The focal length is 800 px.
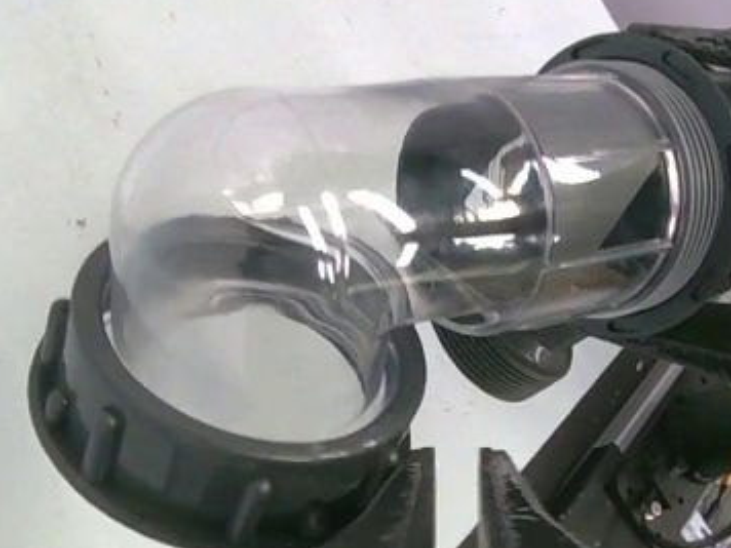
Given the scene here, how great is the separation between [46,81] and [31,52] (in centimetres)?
1.4

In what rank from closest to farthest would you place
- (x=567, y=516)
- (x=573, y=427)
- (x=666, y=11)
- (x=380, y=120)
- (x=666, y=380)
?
(x=380, y=120), (x=567, y=516), (x=573, y=427), (x=666, y=380), (x=666, y=11)

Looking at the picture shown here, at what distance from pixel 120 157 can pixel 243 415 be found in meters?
0.308

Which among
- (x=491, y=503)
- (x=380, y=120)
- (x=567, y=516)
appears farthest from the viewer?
(x=567, y=516)

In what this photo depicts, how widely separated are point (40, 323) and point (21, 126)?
9.0 cm

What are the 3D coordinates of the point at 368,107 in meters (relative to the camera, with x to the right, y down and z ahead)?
(0.001, -0.027, 0.136)

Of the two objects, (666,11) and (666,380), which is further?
(666,11)

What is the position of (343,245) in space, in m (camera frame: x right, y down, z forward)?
(-0.003, -0.004, 0.123)

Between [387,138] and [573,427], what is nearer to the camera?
[387,138]

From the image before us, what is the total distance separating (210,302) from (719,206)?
0.107 m

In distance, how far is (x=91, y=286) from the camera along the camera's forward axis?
0.127 meters

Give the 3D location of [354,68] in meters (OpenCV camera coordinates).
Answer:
(-0.006, -0.123, 0.510)

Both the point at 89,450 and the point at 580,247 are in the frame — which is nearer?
the point at 89,450

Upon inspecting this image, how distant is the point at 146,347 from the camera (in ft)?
0.393

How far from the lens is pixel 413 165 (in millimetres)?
132

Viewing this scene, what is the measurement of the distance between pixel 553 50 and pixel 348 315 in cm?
56.7

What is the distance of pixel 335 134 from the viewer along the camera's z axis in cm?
12.8

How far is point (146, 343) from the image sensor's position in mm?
120

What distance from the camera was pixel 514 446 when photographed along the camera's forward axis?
0.483 meters

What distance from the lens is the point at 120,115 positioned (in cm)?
41.1

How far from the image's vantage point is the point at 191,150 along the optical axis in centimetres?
12.1

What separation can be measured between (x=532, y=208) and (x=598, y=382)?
0.440 meters

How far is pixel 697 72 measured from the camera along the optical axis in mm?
163
